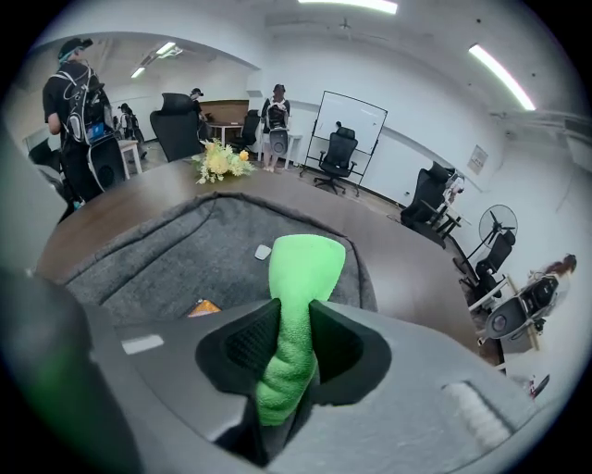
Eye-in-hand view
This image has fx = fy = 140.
Query: I'd like the distance from the camera to the point at (x=347, y=182).
Result: 2894 mm
Query: Who's closer to the camera, the point at (x=349, y=272) or the point at (x=382, y=120)?
Result: The point at (x=349, y=272)
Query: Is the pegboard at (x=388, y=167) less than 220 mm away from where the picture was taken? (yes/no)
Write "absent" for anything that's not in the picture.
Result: absent
